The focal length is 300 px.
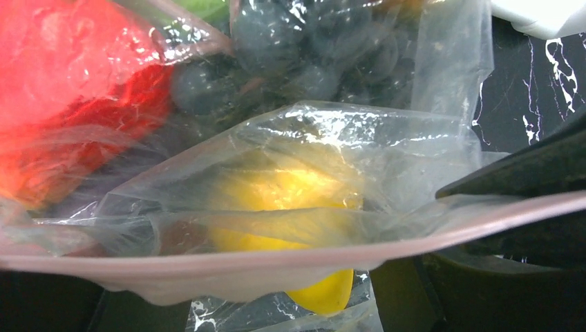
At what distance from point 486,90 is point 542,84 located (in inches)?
3.19

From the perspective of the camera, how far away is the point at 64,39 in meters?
0.075

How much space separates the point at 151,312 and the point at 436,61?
23.5 centimetres

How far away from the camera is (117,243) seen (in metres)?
0.087

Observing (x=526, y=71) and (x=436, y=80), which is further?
(x=526, y=71)

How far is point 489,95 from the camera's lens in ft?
0.822

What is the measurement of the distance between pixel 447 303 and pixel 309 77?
0.138 m

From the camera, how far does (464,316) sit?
0.205 ft

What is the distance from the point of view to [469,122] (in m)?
0.242

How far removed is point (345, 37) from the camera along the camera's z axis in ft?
0.593

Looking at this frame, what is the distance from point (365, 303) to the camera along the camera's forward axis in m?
0.218

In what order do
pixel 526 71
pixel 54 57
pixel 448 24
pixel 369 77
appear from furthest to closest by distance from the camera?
pixel 526 71
pixel 448 24
pixel 369 77
pixel 54 57

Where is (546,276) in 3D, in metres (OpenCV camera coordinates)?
(0.038, 0.016, 0.043)

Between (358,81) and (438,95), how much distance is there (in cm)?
7.3

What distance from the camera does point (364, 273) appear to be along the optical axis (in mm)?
217

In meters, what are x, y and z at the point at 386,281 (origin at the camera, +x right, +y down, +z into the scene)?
(0.036, 0.041, 0.109)

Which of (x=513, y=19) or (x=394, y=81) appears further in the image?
(x=513, y=19)

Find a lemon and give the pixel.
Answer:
[289, 194]
